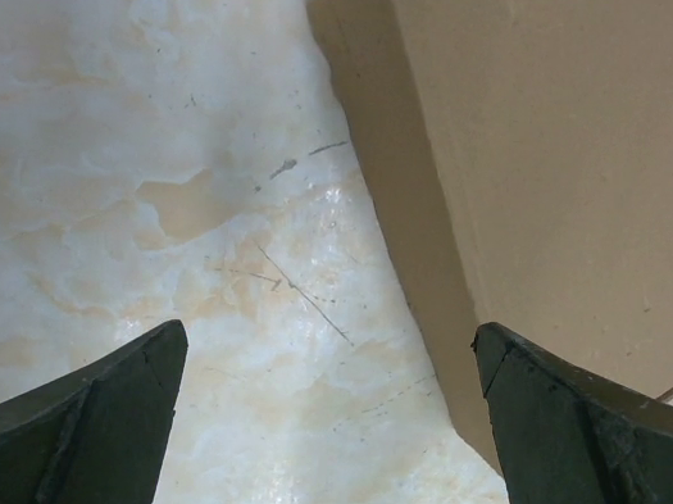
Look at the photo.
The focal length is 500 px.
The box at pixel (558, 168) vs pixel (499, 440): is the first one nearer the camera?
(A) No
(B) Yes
(A) No
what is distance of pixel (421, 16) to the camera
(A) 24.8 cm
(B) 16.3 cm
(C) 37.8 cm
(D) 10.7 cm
(B) 16.3 cm
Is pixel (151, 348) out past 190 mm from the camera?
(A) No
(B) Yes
(A) No
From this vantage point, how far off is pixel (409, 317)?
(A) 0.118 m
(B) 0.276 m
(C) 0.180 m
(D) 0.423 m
(B) 0.276 m
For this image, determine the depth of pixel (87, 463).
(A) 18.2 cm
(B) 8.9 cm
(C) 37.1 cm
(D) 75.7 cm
(B) 8.9 cm
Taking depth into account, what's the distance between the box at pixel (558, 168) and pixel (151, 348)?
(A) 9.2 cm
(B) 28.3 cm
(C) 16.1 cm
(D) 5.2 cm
(C) 16.1 cm
